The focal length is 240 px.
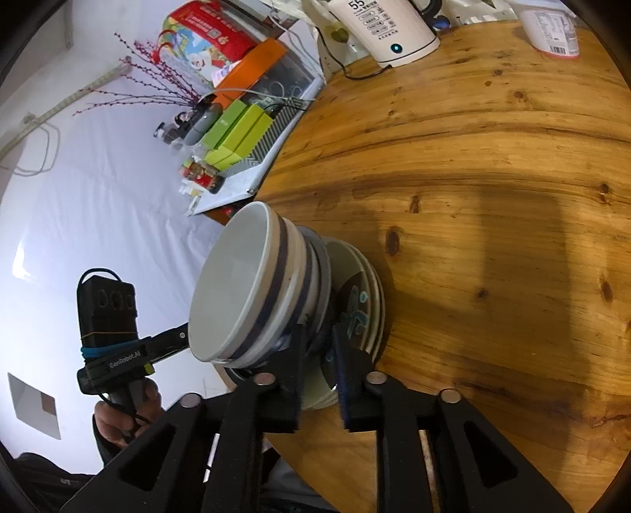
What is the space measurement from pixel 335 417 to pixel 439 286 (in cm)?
12.4

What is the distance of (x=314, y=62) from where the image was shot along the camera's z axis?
0.563 m

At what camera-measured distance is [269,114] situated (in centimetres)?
54.8

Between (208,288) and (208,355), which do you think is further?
(208,288)

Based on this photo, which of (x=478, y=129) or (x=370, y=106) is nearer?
(x=478, y=129)

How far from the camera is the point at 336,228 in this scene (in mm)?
247

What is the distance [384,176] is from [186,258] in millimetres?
1121

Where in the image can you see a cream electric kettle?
(386, 28)

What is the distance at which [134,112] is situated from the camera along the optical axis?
2.401 feet

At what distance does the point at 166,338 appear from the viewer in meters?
0.167

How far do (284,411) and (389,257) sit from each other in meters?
0.149

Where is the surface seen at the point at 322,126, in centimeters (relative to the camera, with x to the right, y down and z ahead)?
(1.4, -25.1, 38.1)

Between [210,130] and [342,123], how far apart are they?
376 mm

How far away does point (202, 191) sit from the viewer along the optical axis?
988mm

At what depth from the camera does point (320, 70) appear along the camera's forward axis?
583 millimetres

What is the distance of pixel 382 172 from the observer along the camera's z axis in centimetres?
23.1

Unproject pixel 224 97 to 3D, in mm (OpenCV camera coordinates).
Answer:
(-284, -538, 589)

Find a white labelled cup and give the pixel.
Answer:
(551, 28)

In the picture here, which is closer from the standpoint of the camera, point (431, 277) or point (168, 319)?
point (431, 277)
